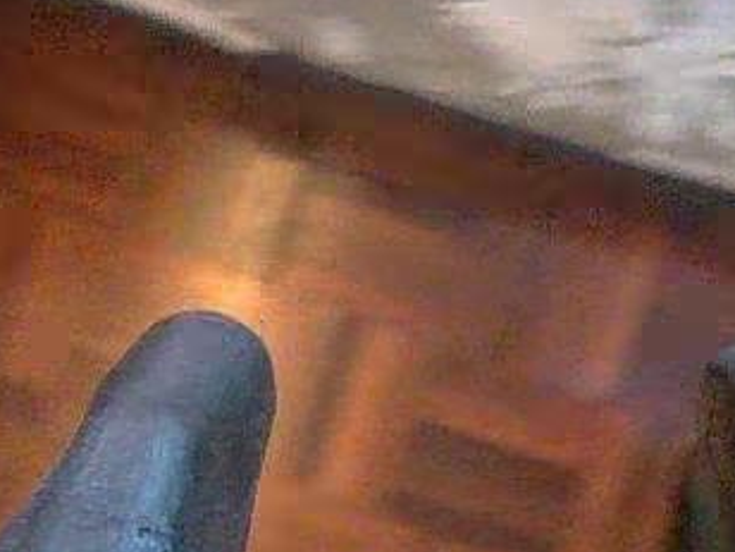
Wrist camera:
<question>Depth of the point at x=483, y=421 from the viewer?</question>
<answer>25.3 inches</answer>
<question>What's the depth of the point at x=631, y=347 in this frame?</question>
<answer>25.0 inches</answer>
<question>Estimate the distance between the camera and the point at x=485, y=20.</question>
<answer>14.0 inches</answer>
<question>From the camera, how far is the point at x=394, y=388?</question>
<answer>25.5 inches</answer>
